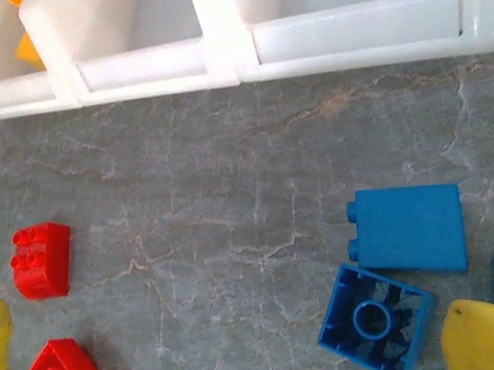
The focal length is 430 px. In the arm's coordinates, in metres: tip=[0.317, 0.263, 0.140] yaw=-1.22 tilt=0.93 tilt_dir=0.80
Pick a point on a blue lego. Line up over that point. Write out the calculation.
Blue lego: at (377, 316)
Going straight down, the gripper lands at: (338, 320)
Gap right in the image ≈ 0.012 m
Gap up in the image ≈ 0.002 m
Image right, in the arm's axes = (cos(yaw), sin(yaw)) = (cos(-1.22), sin(-1.22)) = (0.344, -0.939)
Image up, in the arm's axes = (-sin(yaw), cos(yaw)) = (0.939, 0.344)
Move = gap right * image right + gap up * image up = 0.012 * (0.344, -0.939) + 0.002 * (0.939, 0.344) = (0.006, -0.011) m
Target = tip + move = (0.317, 0.263) + (0.006, -0.011) = (0.323, 0.252) m
Length of the move = sqrt(0.006^2 + (-0.011)^2) = 0.013 m
Lined up already (within 0.02 m)? 0.013 < 0.02, so yes
